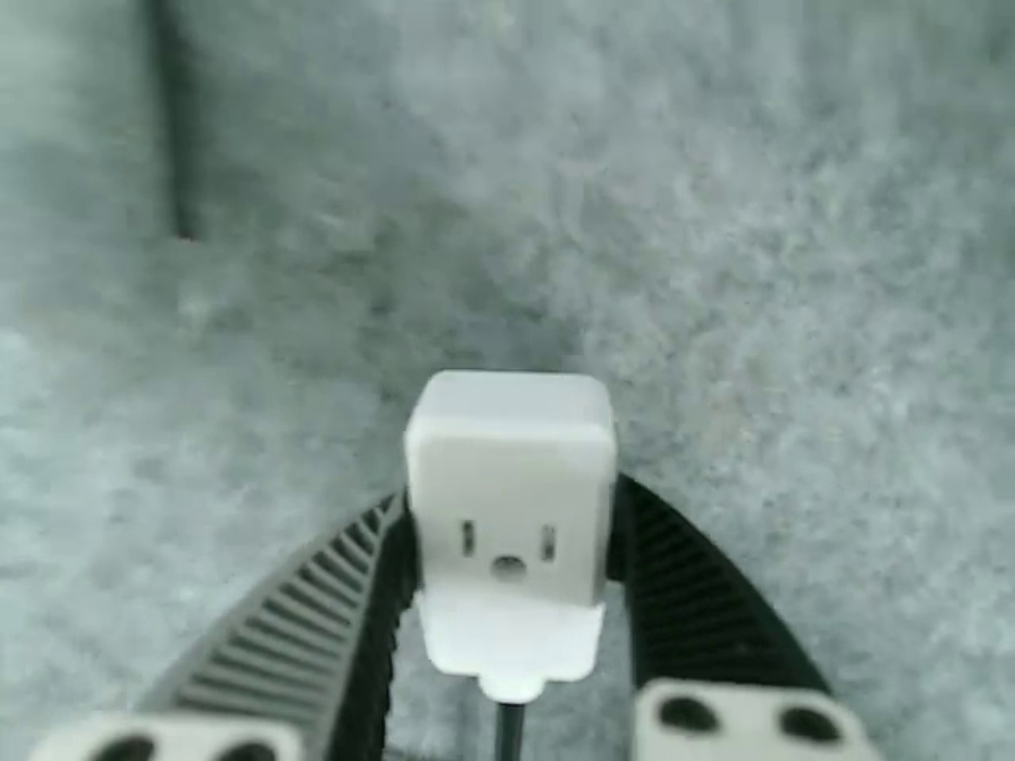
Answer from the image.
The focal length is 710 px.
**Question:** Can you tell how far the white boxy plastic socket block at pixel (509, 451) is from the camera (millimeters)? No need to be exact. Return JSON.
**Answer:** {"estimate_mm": 104}

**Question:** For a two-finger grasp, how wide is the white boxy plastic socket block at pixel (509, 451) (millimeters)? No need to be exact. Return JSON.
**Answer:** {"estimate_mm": 30}

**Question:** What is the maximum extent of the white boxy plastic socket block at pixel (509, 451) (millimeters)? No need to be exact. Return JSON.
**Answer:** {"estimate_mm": 58}

